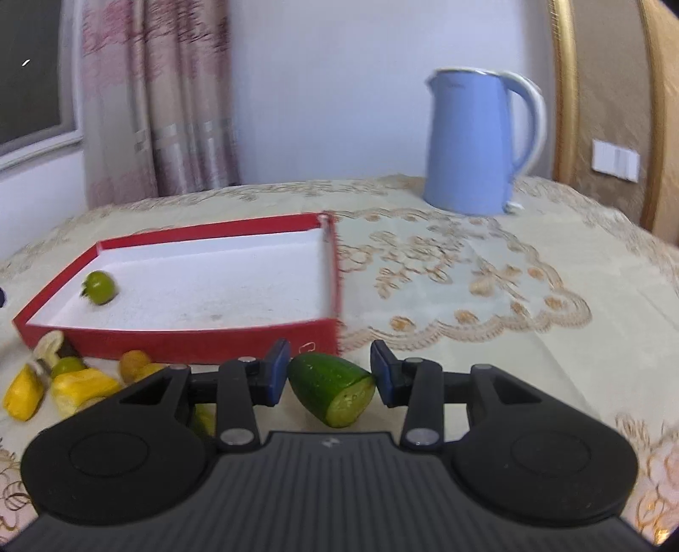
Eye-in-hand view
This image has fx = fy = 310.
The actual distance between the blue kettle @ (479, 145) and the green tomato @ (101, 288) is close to 0.514 metres.
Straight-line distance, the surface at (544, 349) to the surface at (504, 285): 0.088 metres.
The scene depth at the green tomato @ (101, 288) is 0.252 metres.
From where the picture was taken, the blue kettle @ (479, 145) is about 0.406 metres away.
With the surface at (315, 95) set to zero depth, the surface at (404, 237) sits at -0.707 metres.
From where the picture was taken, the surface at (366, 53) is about 0.923 metres away.
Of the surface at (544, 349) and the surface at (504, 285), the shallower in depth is the surface at (544, 349).
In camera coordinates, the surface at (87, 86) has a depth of 0.652 metres.
